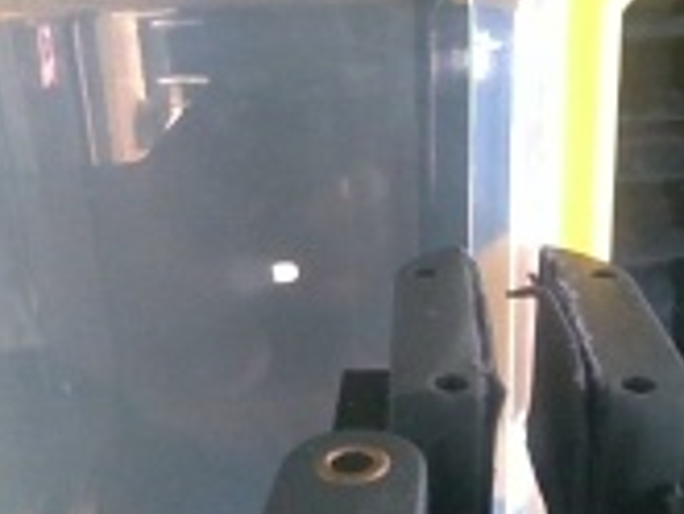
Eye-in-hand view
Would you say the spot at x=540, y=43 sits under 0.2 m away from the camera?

Yes

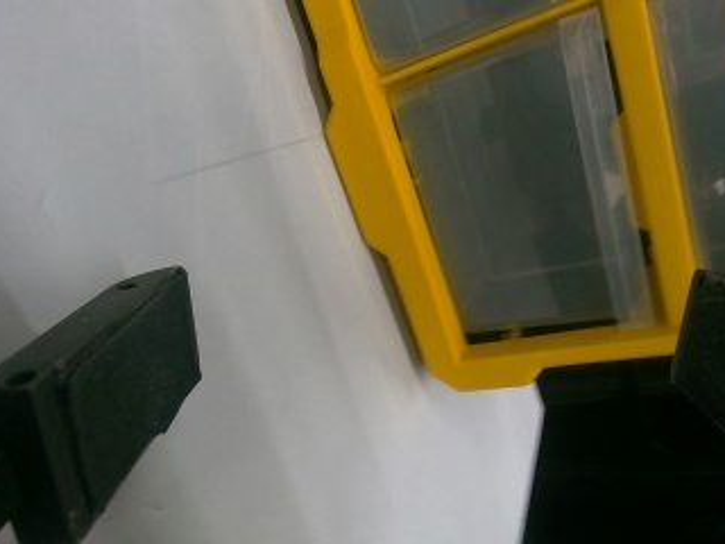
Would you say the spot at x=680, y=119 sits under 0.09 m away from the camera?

No

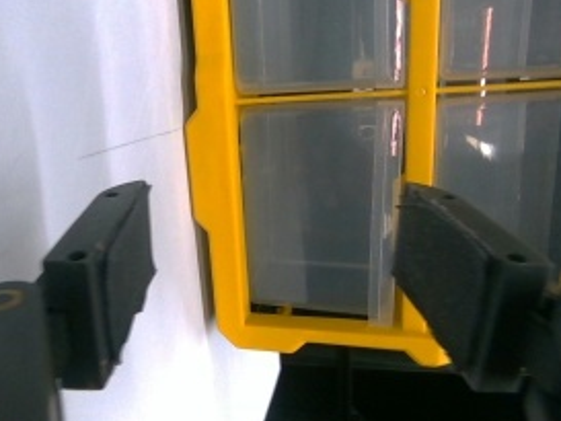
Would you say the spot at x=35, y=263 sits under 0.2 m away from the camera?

Yes

